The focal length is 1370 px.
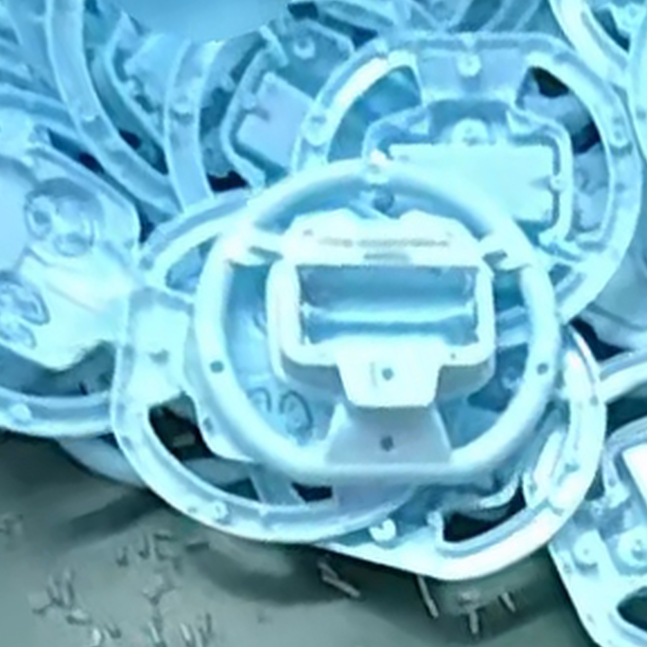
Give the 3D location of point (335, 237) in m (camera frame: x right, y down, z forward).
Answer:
(0.004, -0.024, 0.404)

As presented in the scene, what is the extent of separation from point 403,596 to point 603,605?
0.199ft

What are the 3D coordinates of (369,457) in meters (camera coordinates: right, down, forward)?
(0.013, 0.037, 0.386)

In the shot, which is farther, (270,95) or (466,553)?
(270,95)

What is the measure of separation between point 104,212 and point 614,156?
0.16m

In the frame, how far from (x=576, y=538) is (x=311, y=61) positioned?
6.84 inches

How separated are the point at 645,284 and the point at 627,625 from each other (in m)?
0.12

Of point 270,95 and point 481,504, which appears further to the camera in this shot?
point 270,95

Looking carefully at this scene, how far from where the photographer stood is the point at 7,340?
0.40 meters

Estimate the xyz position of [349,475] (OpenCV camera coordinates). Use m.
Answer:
(0.007, 0.043, 0.387)

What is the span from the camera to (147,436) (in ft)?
1.32

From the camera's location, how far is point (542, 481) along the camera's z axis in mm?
399

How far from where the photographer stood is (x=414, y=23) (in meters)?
0.46

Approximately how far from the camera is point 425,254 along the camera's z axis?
393 millimetres

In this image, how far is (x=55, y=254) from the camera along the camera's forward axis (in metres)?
0.42

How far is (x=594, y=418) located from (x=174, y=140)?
15.1 centimetres

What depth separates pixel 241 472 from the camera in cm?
40.5

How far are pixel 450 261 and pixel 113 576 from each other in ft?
0.45

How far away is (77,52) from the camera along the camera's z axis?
425mm

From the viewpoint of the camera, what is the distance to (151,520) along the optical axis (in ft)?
1.40
